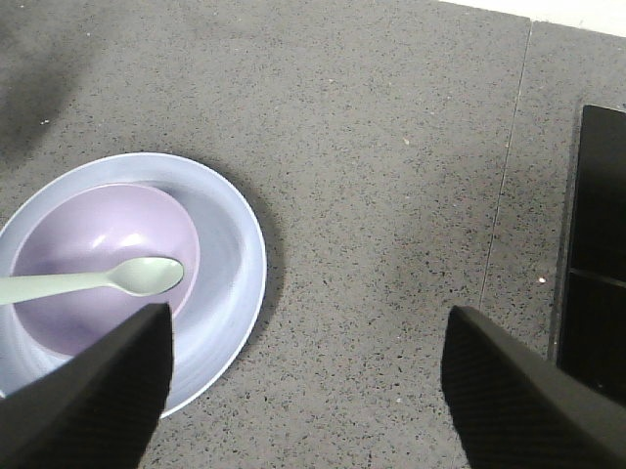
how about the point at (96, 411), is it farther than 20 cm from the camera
no
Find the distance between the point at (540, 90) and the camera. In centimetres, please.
48.9 cm
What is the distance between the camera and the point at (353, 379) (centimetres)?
36.4 cm
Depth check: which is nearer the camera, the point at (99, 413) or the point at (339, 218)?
the point at (99, 413)
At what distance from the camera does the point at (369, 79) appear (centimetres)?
50.2 cm
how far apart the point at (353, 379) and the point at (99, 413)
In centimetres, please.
30.6 cm
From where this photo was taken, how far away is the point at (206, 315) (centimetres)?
38.0 cm
